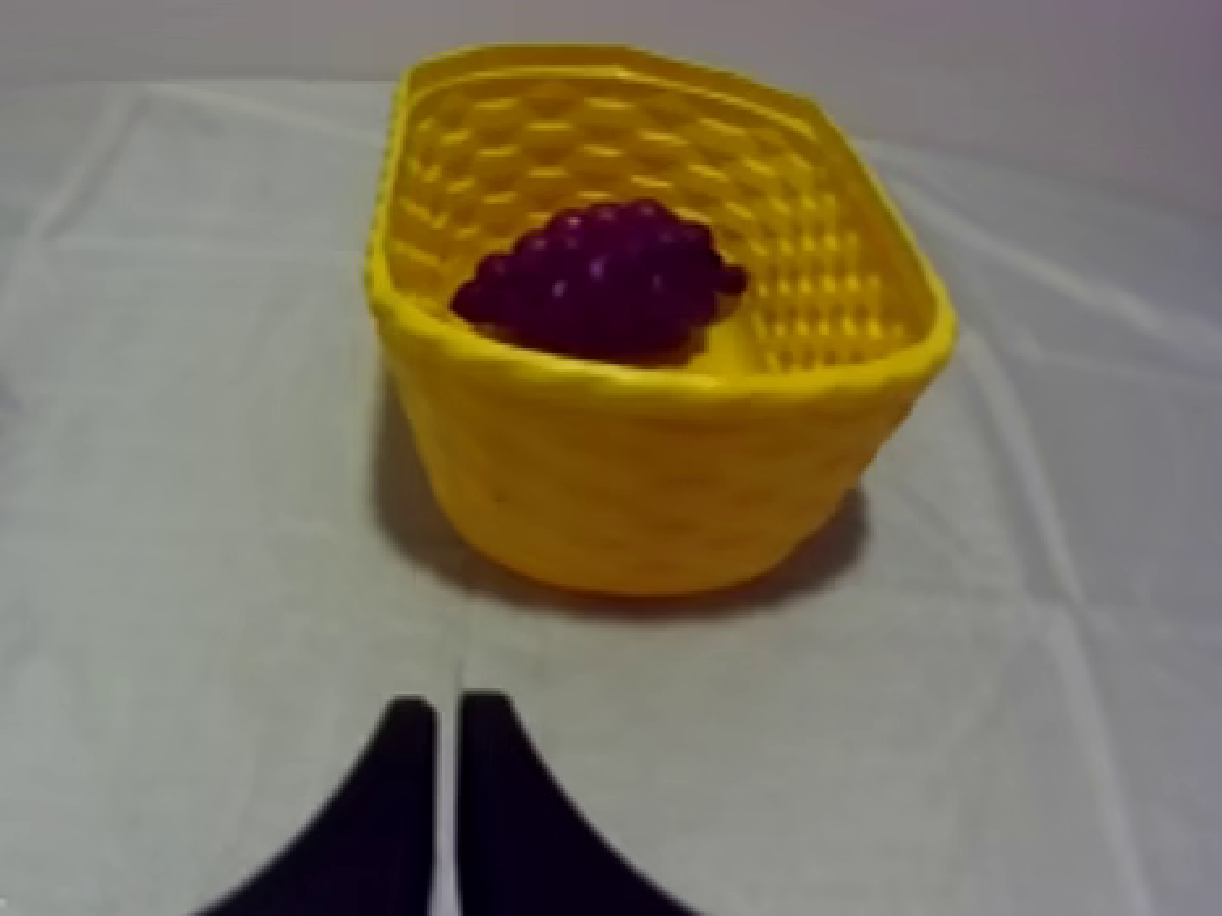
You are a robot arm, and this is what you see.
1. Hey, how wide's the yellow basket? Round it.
Approx. 16 centimetres.
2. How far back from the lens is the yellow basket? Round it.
Approx. 27 centimetres.
